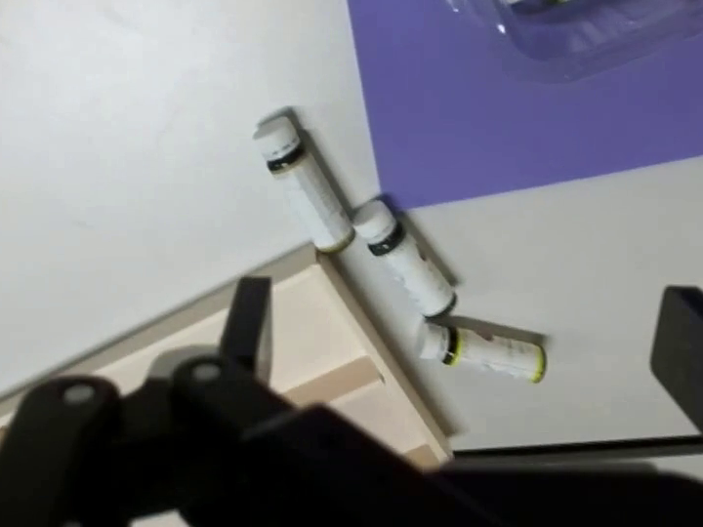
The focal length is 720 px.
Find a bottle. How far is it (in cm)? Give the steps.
Position in the image: (392, 245)
Endpoints: (361, 208), (446, 311)
Size in pixels = sqrt((446 - 361)^2 + (311 - 208)^2) = 134 px
Real size ≈ 8.0 cm
Depth = focal length * real size / size in pixels = 720 * 8.0 / 134 = 43.0 cm
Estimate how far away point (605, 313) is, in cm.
45.7
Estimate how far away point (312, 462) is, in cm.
8.8
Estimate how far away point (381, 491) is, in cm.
8.3
